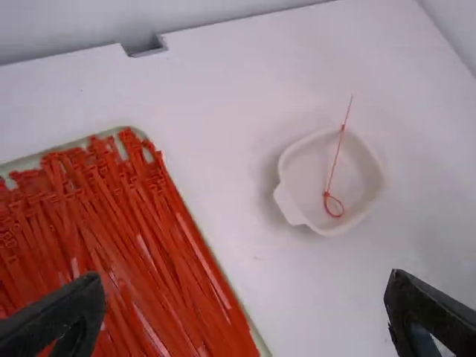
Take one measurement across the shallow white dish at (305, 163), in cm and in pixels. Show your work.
Physical size ≈ 15.2 cm
Edges: (300, 139), (355, 224)
Size in pixels = √((355 - 300)² + (224 - 139)²) = 101 px
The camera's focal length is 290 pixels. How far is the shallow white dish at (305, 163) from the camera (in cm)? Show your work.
Depth = focal length × physical size / size in pixels = 290 × 15.2 / 101 = 43.6 cm
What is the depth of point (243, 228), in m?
0.402
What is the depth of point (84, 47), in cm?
43.0
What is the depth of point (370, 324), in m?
0.421
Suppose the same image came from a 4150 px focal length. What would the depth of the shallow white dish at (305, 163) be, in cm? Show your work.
Depth = focal length × physical size / size in pixels = 4150 × 15.2 / 101 = 624.6 cm
